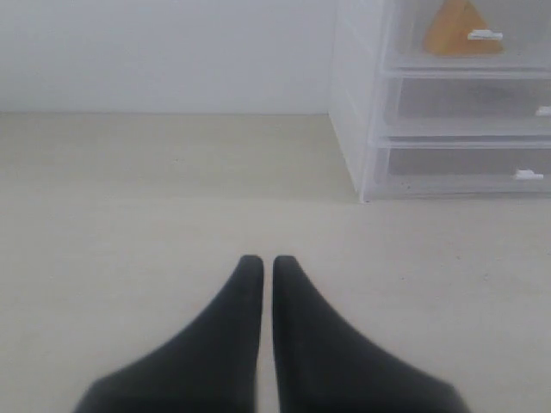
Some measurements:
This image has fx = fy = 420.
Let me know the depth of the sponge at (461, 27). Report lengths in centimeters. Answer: Approximately 38.7 centimeters.
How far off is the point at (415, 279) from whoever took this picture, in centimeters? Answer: Estimated at 37.1 centimeters.
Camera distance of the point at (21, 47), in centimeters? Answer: 59.8 centimeters, roughly.
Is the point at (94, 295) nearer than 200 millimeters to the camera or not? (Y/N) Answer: N.
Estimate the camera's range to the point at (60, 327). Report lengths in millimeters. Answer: It's roughly 327 millimeters from the lens.
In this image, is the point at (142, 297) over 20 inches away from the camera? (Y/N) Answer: N.
